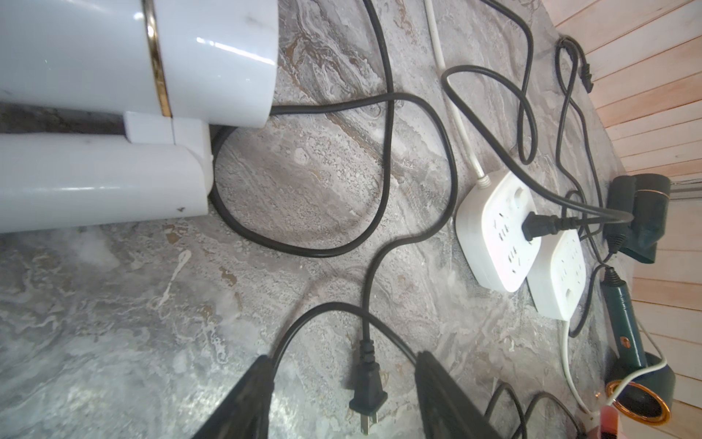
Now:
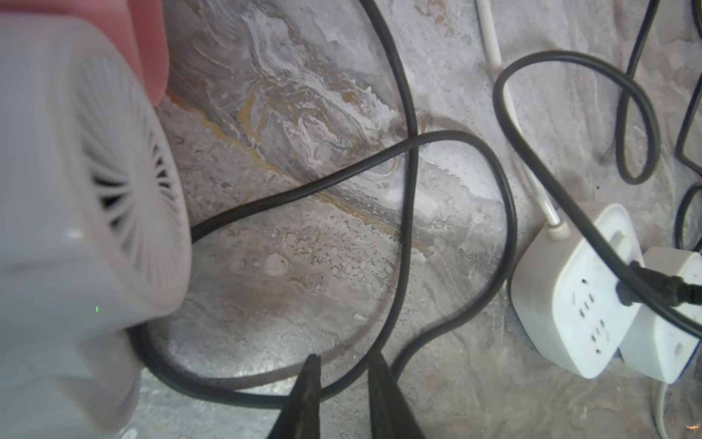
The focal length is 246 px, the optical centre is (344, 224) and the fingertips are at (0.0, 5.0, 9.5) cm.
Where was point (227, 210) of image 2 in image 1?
[274, 108]
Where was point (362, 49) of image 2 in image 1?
[362, 35]
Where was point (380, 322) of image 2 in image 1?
[367, 222]
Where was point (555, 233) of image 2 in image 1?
[482, 183]
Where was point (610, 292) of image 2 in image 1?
[518, 229]
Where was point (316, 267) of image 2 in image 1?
[326, 167]
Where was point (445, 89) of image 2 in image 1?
[411, 75]
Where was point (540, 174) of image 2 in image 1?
[477, 124]
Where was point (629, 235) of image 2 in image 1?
[526, 191]
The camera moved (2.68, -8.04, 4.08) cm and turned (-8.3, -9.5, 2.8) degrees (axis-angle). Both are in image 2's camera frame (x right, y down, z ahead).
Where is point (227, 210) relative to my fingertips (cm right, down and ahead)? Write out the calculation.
Match in image 1: (274, 108)
Lens distortion: small
Without the rotation = (274, 108) rotated by (8.3, 9.5, -2.8) degrees = (306, 69)
Disparity in y = 69 - 210 = -141 px
Pixels from centre = 69 - 224 = -155 px
Depth = (focal length * move down - pixels from centre * move ahead) / disparity = (246 * (-8.04) - (-155) * 4.08) / (-141) = (-1977.84 - (-632.4)) / (-141) = -1345.44 / (-141) = 9.5 cm
Right of the camera = (x - centre x) * depth / focal length = (227 - 344) * 9.5 / 246 = -4.5 cm
Down from the camera = (y - centre y) * depth / focal length = (210 - 224) * 9.5 / 246 = -0.5 cm
Offset = (right, down, depth) - fingertips = (-4.5, -0.5, 9.5) - (0.0, 5.0, 9.5) = (-4.5, -5.5, 0.0) cm
Between the fingers? no
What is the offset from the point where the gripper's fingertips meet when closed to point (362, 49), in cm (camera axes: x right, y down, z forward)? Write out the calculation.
Match in image 1: (362, 35)
Lens distortion: small, but non-square pixels can throw off triangulation
Depth: about 11.9 cm
Right of the camera: about 0.8 cm
Down from the camera: about -7.9 cm
Offset = (right, down, depth) - fingertips = (0.8, -7.9, 11.9) - (0.0, 5.0, 9.5) = (0.8, -12.9, 2.4) cm
Between the fingers? no
